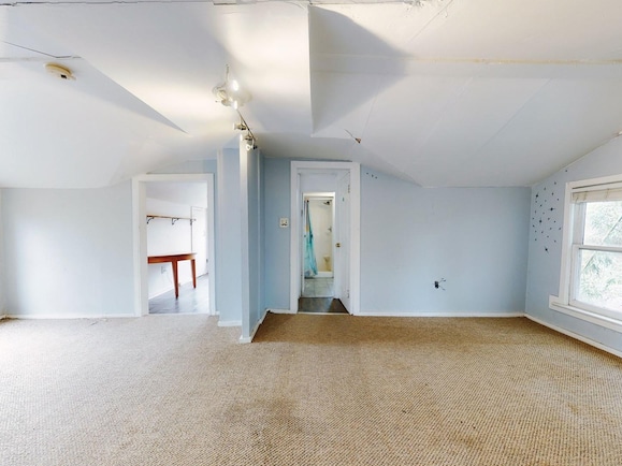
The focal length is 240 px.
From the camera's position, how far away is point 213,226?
9.84 ft

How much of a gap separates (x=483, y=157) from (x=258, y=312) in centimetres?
294

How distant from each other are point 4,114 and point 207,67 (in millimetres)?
2099

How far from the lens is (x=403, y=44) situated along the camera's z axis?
135 cm

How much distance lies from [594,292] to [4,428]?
187 inches

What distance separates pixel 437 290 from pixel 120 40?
361 cm

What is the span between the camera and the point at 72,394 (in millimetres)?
1599

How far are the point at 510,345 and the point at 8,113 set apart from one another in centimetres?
495

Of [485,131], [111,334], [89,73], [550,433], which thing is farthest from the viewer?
[111,334]

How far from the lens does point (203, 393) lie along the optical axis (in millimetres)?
1612

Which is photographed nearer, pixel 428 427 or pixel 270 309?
pixel 428 427

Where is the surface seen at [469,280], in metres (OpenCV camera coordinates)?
(2.05, 0.63, 3.10)

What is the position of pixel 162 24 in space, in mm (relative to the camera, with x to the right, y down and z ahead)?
(-655, -915, 1086)

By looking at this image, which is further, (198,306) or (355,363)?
(198,306)

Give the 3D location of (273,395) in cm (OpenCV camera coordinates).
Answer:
(-26, 111, 159)

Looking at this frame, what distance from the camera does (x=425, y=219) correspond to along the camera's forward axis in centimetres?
313

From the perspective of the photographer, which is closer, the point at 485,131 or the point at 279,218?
the point at 485,131

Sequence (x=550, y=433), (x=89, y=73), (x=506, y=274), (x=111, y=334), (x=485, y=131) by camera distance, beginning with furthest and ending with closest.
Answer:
1. (x=506, y=274)
2. (x=111, y=334)
3. (x=485, y=131)
4. (x=89, y=73)
5. (x=550, y=433)

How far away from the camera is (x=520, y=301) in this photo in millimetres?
3079

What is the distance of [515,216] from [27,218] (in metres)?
6.13

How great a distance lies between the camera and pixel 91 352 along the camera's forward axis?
216cm

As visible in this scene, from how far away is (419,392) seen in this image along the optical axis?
1633mm

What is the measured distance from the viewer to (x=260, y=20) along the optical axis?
109 centimetres
